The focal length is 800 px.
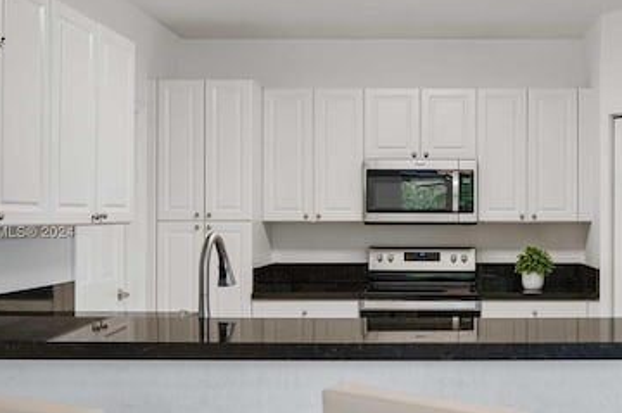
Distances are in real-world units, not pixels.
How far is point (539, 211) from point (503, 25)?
1.16 metres

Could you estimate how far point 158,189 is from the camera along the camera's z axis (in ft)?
16.2

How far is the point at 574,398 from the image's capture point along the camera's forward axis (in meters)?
1.80

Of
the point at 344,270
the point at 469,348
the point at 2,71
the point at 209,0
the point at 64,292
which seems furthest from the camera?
the point at 344,270

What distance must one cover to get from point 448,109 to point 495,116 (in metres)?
0.29

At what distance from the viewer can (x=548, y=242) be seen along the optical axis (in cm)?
518

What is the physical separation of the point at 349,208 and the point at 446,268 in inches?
29.3

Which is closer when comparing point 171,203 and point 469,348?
point 469,348

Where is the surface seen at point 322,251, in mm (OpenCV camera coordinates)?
(80, 303, 5416)

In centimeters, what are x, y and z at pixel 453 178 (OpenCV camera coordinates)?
(87, -17, 485)

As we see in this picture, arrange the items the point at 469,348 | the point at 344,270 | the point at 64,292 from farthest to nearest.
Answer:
the point at 344,270 > the point at 64,292 > the point at 469,348

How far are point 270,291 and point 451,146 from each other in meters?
1.48

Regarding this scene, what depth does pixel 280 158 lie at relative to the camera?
16.7 feet

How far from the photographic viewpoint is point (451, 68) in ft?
17.3

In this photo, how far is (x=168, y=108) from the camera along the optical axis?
16.3 feet

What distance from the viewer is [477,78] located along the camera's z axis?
5231 mm

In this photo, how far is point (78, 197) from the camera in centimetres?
292

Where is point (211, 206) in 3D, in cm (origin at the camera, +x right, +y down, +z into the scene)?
(-59, 0, 492)

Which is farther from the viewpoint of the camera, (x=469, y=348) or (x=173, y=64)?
(x=173, y=64)

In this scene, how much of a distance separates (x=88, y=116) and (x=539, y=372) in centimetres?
191

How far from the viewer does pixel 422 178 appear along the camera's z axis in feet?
16.1

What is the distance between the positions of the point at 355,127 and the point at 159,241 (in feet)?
4.50

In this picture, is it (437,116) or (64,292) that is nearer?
(64,292)
